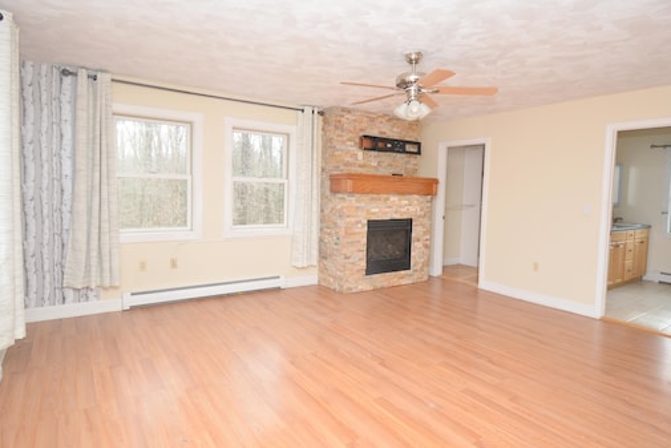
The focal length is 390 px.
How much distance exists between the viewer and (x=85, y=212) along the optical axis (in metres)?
3.78

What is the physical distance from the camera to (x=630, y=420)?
236 centimetres

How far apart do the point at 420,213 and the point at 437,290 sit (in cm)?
111

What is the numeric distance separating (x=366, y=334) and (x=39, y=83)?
3.76 m

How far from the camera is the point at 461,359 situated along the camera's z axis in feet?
10.4

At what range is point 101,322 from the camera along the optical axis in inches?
149

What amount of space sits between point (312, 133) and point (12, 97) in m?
3.14

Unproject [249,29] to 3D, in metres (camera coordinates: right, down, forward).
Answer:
(-0.59, -1.34, 2.66)

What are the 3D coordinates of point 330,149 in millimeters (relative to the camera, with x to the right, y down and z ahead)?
(-68, -993, 5178)

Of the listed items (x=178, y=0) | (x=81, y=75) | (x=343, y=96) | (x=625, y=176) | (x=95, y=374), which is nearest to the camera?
(x=178, y=0)

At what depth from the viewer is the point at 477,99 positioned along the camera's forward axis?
4.32 meters

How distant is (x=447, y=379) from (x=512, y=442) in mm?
694

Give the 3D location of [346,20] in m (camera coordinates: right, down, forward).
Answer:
(0.07, -1.30, 2.45)

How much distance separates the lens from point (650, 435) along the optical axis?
7.30 ft

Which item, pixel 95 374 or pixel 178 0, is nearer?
pixel 178 0

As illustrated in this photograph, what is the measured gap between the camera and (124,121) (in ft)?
13.4

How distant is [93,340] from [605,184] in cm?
518

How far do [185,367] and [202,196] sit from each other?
2.15 metres

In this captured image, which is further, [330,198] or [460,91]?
[330,198]

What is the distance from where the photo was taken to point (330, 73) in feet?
11.7

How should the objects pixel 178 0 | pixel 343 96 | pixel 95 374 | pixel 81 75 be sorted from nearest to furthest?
pixel 178 0 < pixel 95 374 < pixel 81 75 < pixel 343 96

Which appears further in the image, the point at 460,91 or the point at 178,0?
the point at 460,91

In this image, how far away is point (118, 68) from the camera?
3.66 meters
